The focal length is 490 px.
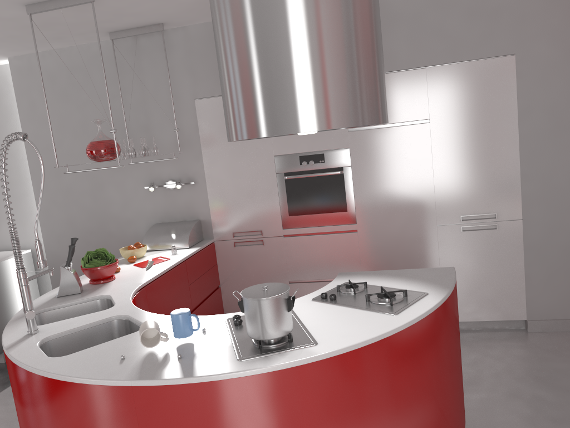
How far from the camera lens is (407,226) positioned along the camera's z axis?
379 centimetres

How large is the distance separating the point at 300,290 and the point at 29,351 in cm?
231

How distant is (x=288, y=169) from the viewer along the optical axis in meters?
3.91

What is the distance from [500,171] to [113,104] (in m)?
3.11

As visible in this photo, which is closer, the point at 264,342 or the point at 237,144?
the point at 264,342

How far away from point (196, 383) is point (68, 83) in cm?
339

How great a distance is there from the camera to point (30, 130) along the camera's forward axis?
4.34 metres

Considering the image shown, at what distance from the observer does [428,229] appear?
3758mm

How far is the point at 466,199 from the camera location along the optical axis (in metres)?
3.66

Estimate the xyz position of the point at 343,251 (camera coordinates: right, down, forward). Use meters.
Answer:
(0.46, 0.30, 3.93)

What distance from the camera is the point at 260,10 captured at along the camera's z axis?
1.64 metres

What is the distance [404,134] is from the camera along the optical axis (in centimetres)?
368

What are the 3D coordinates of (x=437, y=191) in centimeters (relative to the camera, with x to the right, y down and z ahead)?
(114, -16, 370)

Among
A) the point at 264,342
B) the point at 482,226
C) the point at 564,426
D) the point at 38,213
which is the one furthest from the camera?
the point at 482,226

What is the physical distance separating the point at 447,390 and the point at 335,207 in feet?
6.29

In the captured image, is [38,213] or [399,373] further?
[38,213]

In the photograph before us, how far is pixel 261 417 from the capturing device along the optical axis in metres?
1.71

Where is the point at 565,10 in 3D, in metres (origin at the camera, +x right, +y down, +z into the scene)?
(1.89, -1.37, 3.32)

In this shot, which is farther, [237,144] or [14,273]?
[14,273]

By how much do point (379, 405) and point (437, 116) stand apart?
2.38 meters

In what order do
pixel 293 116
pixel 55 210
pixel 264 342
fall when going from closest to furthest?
pixel 293 116 → pixel 264 342 → pixel 55 210

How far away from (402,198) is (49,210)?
3089 mm

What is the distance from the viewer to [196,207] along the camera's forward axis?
413 centimetres
